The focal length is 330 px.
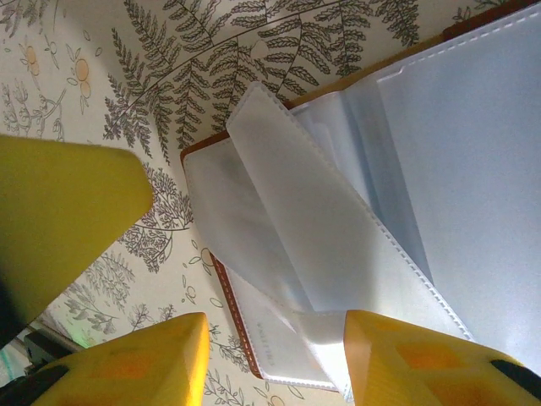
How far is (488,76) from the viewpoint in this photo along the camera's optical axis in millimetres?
79

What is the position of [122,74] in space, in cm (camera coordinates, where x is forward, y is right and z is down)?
(15.6, -7.2, -6.1)

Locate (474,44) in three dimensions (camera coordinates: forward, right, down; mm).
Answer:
(79, 49, -38)

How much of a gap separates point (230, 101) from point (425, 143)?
71 millimetres

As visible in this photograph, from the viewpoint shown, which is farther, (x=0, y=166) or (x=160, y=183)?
(x=160, y=183)

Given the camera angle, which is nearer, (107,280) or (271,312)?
(271,312)

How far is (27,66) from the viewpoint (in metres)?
0.208

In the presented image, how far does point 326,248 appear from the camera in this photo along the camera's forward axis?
0.093m

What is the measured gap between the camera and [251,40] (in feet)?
0.371

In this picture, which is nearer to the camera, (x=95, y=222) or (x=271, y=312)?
(x=95, y=222)

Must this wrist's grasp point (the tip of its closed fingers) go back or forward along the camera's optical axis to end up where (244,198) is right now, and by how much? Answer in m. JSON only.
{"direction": "forward", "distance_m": 0.023}

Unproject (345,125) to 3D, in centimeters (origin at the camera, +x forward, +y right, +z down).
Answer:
(9.3, 2.0, -2.2)

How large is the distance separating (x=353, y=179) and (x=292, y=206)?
0.76 inches

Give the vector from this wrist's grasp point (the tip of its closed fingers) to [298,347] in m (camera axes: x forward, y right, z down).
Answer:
(0.031, 0.009, 0.019)

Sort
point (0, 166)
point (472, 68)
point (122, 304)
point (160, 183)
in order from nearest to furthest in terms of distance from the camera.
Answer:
point (0, 166) < point (472, 68) < point (160, 183) < point (122, 304)

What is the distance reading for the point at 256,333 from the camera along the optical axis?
13.5 centimetres

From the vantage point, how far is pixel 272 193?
9.6 cm

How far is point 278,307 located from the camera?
0.117 metres

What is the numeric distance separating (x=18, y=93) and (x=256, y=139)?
0.725 ft

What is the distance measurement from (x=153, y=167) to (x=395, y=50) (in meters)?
0.117

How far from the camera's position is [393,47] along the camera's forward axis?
0.089 meters

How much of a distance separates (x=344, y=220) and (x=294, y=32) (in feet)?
0.203

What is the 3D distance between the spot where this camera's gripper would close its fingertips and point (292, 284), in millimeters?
20

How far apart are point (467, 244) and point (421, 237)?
0.012 meters

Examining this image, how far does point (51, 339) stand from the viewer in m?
0.292

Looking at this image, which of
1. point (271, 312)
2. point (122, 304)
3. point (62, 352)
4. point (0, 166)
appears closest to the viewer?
point (0, 166)

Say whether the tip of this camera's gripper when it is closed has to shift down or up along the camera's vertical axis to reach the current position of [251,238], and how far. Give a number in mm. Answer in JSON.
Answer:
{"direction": "up", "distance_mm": 23}
